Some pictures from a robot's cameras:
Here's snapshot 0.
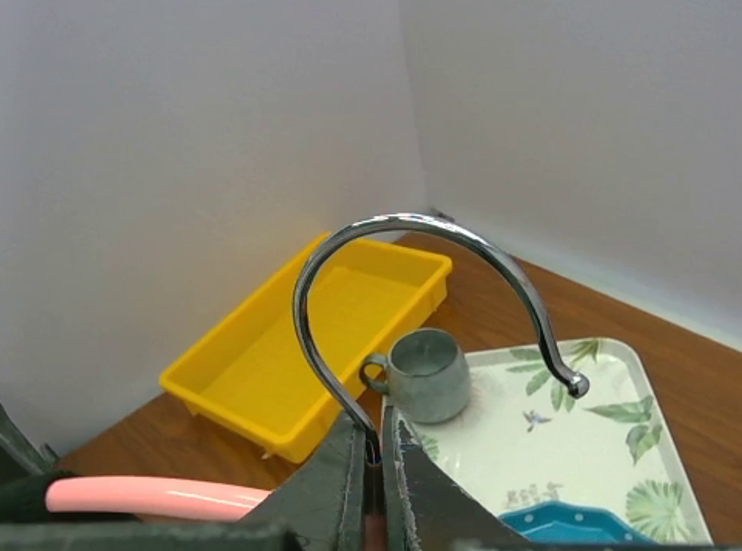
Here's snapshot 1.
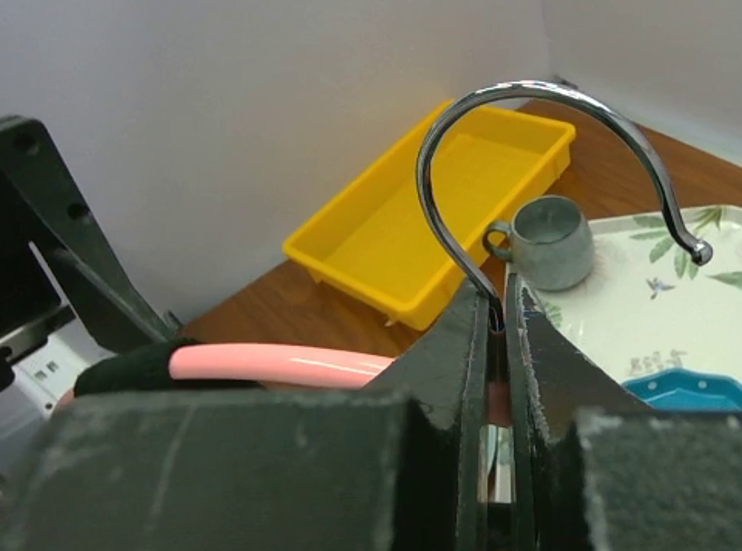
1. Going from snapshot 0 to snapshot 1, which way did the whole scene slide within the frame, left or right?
right
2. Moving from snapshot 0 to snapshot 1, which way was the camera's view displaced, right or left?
left
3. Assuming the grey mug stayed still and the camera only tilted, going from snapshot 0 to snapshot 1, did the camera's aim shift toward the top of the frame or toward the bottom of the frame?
toward the bottom of the frame
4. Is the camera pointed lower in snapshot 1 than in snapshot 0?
yes
